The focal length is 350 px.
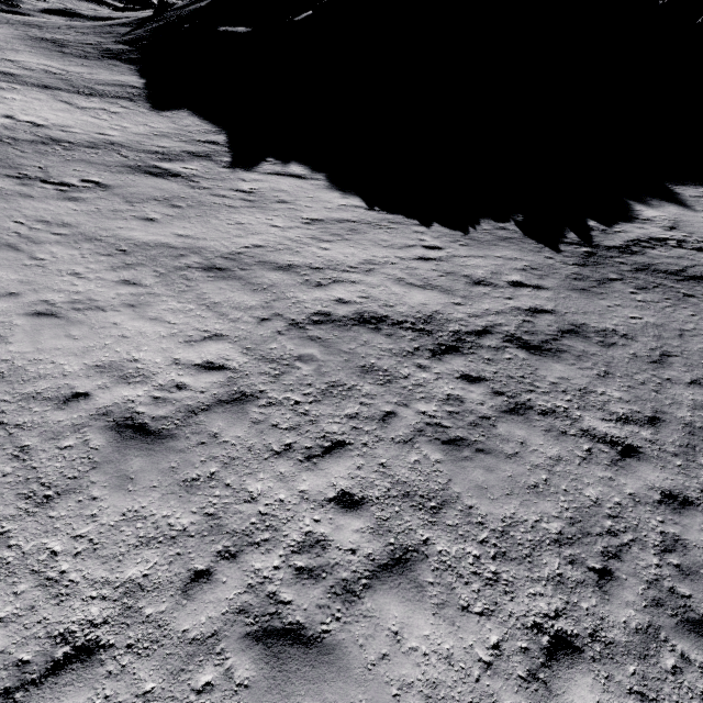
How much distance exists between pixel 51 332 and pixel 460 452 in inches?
351

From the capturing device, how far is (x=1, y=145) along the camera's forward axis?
15.5 m

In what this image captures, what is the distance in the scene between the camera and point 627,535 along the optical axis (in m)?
5.76

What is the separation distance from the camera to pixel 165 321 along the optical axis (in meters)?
8.51

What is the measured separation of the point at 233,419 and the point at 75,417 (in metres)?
2.64

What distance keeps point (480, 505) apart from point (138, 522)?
531 centimetres

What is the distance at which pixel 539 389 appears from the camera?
318 inches

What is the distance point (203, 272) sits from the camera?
10336mm

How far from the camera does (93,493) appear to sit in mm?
5246

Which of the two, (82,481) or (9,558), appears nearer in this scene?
(9,558)

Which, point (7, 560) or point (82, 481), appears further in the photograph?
point (82, 481)

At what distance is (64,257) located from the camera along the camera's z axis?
9.84m

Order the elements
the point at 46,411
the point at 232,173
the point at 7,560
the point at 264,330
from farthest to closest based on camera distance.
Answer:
the point at 232,173, the point at 264,330, the point at 46,411, the point at 7,560

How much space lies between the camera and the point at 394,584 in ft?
16.1

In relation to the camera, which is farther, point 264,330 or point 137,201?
point 137,201

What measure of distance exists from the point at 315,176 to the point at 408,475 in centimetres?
1695

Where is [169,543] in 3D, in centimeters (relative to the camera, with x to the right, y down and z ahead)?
(-254, 268, 492)

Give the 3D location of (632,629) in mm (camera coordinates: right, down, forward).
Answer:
(3846, 3815, 4816)

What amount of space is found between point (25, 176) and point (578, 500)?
66.8 feet

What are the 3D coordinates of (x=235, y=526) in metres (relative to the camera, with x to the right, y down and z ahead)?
(-1.72, 2.59, 5.20)

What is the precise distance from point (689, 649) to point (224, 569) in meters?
6.32

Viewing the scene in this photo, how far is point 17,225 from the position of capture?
10.7 m

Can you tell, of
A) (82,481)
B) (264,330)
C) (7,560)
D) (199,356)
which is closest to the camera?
(7,560)
